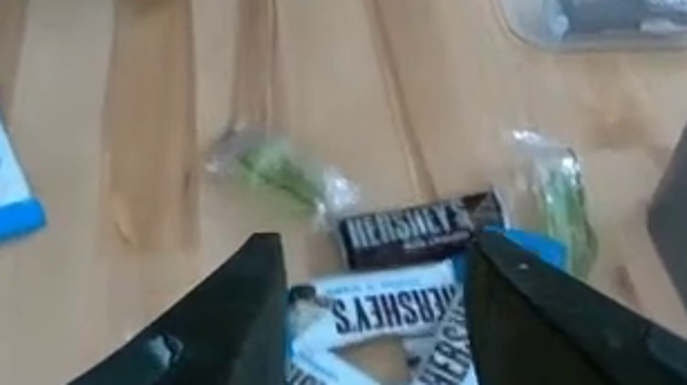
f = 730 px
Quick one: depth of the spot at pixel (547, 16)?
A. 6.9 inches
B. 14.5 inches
B
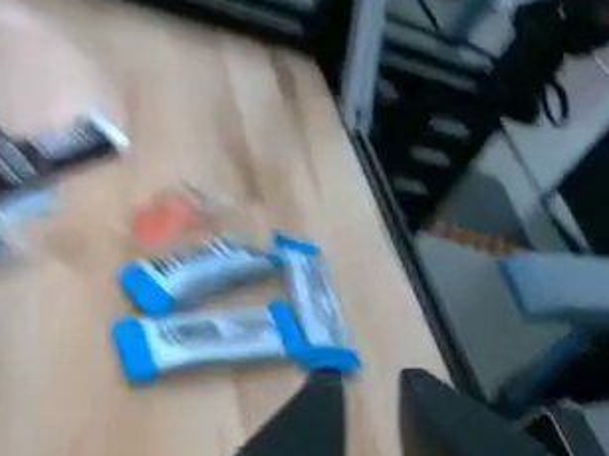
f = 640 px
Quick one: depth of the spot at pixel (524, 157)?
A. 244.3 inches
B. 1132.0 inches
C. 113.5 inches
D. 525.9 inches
C
